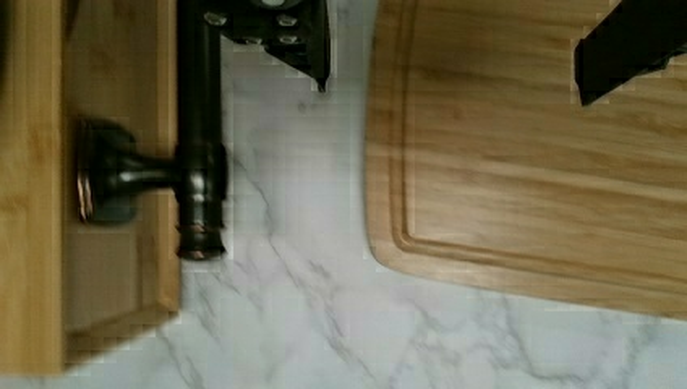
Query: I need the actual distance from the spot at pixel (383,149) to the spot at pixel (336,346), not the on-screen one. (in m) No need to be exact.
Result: 0.13m
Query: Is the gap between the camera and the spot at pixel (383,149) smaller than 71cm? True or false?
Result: True
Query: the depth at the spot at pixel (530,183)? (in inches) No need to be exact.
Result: 12in
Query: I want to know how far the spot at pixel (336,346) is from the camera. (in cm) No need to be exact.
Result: 33cm
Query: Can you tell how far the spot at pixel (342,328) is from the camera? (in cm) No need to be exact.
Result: 33cm
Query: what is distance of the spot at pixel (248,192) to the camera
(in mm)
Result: 335mm
